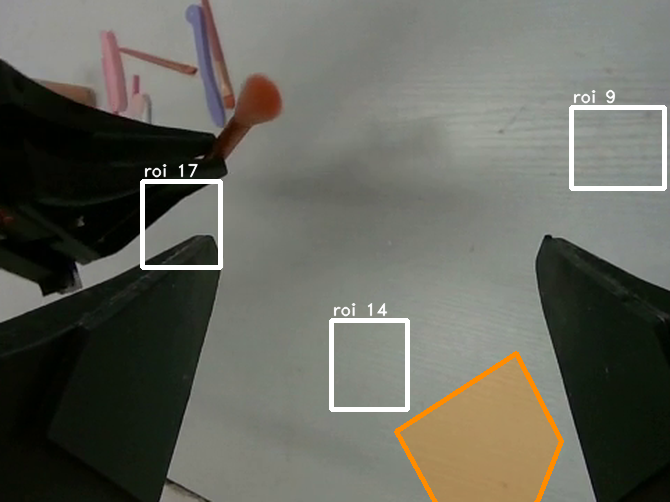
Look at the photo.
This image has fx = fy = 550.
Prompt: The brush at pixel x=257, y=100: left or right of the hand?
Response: left

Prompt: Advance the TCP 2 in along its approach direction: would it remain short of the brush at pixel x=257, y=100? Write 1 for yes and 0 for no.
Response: 1

